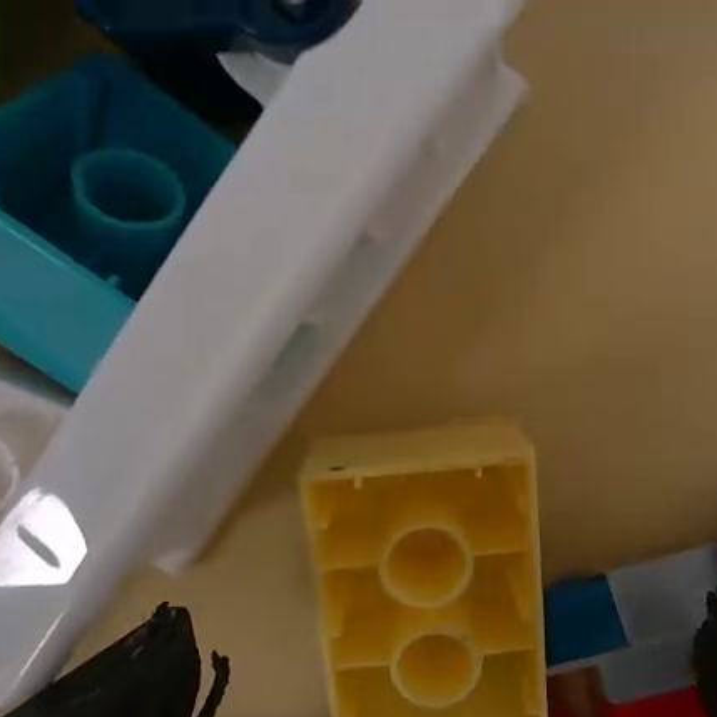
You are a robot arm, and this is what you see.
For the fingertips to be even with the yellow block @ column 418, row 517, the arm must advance 0.006 metres.
